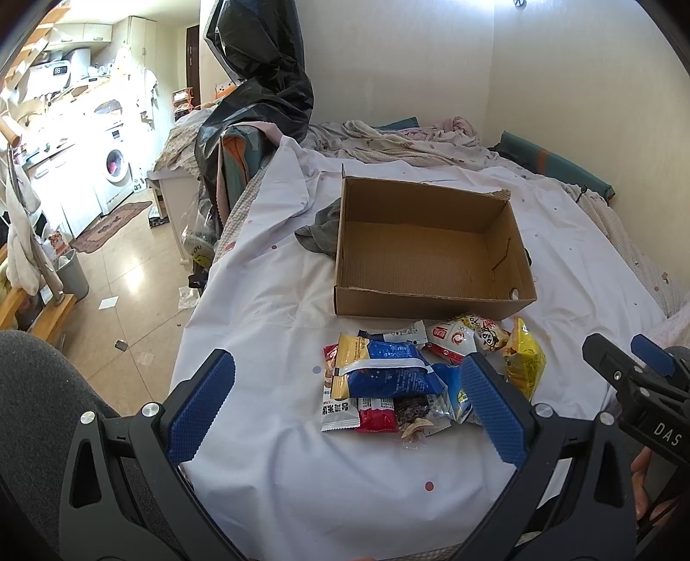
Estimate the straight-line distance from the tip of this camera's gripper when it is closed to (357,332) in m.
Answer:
0.225

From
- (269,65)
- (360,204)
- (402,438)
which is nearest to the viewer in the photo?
(402,438)

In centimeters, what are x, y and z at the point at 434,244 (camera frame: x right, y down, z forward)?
(15.5, -5.7, 44.6)

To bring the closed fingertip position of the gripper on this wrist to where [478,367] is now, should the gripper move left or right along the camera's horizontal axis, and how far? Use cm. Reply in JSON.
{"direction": "right", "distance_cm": 5.3}

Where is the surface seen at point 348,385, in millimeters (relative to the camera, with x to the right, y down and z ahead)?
(2, 102, 236)

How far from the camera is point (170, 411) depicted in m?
0.062

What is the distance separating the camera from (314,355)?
1.037 ft

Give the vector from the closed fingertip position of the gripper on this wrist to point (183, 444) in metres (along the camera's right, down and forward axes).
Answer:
(-0.051, 0.018, -0.071)

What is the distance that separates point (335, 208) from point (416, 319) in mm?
303

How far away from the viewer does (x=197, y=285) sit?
74.0 cm

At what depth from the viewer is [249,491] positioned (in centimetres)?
15.6

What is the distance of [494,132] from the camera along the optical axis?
5.086 ft

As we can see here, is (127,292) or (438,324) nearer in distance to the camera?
(438,324)

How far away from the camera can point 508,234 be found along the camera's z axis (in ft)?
1.234

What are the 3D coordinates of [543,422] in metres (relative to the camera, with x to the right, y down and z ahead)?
(0.059, 0.044, 0.055)

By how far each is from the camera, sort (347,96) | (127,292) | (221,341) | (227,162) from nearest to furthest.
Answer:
(221,341), (227,162), (127,292), (347,96)

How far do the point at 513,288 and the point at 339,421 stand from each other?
32.0 cm

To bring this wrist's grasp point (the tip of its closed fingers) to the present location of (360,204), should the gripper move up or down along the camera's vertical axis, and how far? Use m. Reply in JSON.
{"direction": "up", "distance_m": 0.153}

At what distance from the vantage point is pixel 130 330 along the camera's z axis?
84.4 cm

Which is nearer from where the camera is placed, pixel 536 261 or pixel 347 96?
pixel 536 261

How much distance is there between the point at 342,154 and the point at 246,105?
0.431 meters

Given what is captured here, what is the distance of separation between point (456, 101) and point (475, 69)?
33.2cm

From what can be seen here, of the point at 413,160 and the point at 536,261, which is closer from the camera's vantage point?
the point at 536,261

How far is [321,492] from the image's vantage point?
0.173 metres

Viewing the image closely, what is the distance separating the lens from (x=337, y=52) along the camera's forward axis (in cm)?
127.7

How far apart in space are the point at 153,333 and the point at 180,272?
0.386 m

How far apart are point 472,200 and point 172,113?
3.849 meters
